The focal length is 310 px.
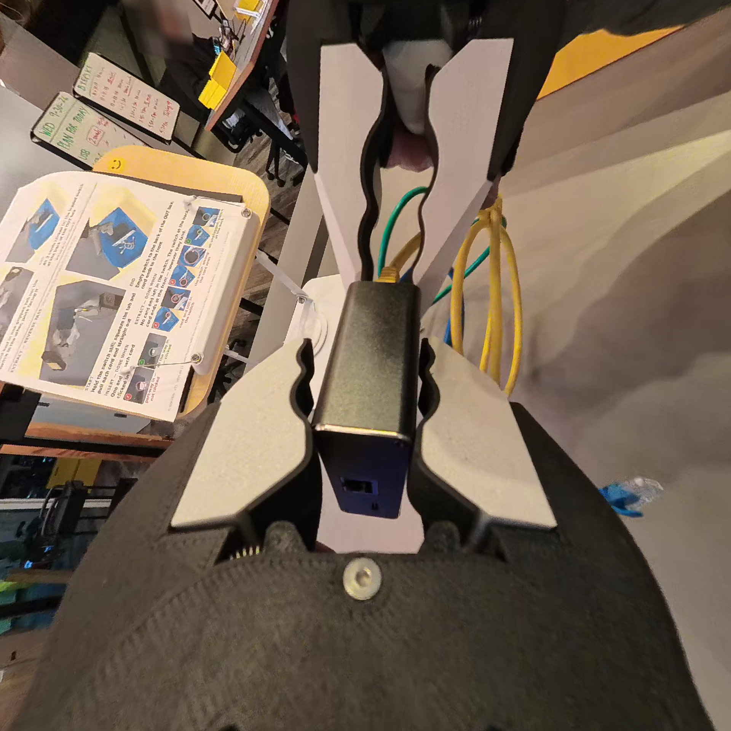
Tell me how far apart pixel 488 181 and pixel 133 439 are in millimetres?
2855

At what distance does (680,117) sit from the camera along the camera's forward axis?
0.25m

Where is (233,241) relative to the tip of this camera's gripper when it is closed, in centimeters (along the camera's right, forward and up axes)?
(-16.1, 22.9, 14.0)

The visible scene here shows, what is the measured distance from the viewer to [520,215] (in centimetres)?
32.2

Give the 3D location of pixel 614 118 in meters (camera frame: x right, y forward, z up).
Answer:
(0.230, 0.284, 0.228)

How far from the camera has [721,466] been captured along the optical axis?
0.598 ft

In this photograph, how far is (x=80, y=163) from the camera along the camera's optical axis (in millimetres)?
1102

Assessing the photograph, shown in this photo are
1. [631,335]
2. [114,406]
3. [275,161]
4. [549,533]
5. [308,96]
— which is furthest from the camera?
[275,161]

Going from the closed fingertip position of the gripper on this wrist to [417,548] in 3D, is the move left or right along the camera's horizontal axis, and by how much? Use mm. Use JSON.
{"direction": "right", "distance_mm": 49}

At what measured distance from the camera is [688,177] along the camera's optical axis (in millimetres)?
233

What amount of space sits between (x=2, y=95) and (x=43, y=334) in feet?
16.15

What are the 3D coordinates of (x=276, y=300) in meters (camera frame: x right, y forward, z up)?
(-0.193, 0.665, 0.142)

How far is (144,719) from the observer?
0.120 ft

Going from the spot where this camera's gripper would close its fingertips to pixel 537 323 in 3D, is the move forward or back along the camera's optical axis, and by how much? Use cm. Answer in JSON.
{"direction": "forward", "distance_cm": 13.6}

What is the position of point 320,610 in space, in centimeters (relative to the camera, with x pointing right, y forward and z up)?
(-0.7, 4.5, -3.6)

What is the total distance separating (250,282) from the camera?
2.74 meters

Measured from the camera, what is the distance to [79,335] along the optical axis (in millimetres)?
361

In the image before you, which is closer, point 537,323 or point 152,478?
point 152,478

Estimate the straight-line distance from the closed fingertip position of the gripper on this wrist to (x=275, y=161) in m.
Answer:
3.34

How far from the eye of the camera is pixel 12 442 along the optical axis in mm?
1262

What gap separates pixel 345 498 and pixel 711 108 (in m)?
0.39

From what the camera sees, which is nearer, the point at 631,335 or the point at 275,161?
the point at 631,335

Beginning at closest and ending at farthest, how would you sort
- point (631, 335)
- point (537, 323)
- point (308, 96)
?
point (308, 96)
point (631, 335)
point (537, 323)

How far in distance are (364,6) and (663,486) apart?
0.29m

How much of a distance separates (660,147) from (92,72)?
1.92 m

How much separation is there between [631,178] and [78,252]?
59.4cm
